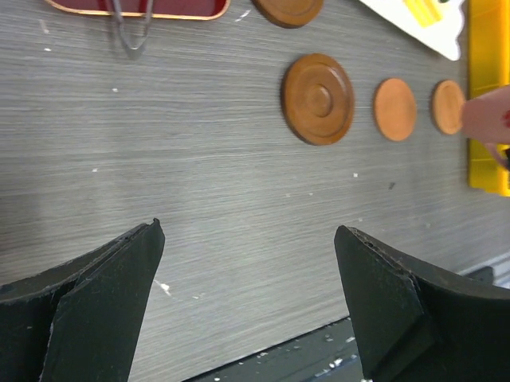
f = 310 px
### For someone behind the camera facing the same way, is the pink mug on their right-hand side?
yes

### From the camera's perspective, should a hand pushing the pink mug sideways toward the gripper start on its left or right side?
right

